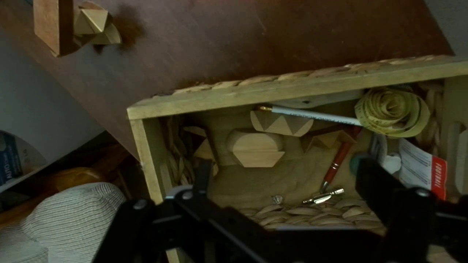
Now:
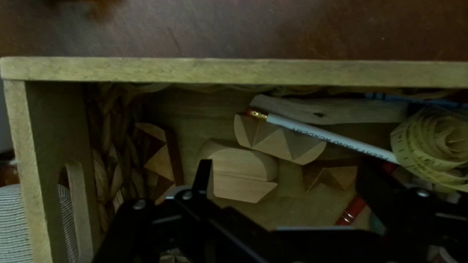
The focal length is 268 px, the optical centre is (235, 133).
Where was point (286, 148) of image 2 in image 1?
[288, 128]
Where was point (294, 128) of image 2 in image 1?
[291, 113]
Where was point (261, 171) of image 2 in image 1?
[273, 145]
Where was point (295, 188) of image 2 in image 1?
[297, 152]
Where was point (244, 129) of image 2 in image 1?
[257, 119]
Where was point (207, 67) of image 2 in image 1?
[242, 95]
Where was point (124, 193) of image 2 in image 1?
[186, 175]
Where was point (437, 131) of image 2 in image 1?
[381, 102]
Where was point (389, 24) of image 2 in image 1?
[344, 32]
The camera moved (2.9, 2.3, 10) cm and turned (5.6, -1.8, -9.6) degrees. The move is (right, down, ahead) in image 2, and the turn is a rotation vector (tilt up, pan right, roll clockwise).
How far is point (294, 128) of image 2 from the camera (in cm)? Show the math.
In image 1: (291, 113)
Lens distortion: small
With the camera's turn undone = (291, 113) rotated by (-5.6, 1.8, 9.6) degrees = (300, 149)
Disparity in y = 149 - 128 = 21 px
Pixels from centre = 149 - 133 = 16 px
Depth = (focal length * move down - pixels from centre * move ahead) / disparity = (268 * 2.3 - 16 * 10) / 21 = (616.4 - 160) / 21 = 456.4 / 21 = 21.7 cm
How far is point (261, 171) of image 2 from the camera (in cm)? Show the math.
In image 1: (273, 145)
Lens distortion: small
With the camera's turn undone = (273, 145) rotated by (-5.6, 1.8, 9.6) degrees = (277, 178)
Disparity in x = 277 - 261 = 16 px
Pixels from centre = 277 - 235 = 42 px
Depth = (focal length * move right - pixels from centre * move ahead) / disparity = (268 * 2.9 - 42 * 10) / 16 = (777.2 - 420) / 16 = 357.2 / 16 = 22.3 cm
